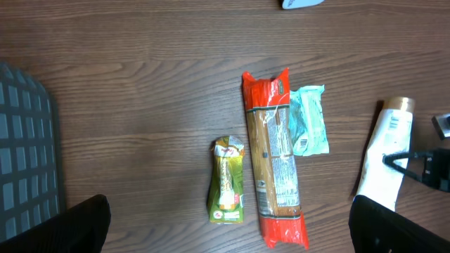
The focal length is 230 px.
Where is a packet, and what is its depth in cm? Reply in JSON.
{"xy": [266, 92], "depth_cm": 37.1}
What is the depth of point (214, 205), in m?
0.364
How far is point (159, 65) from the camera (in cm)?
39.6
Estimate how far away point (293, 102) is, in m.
0.396
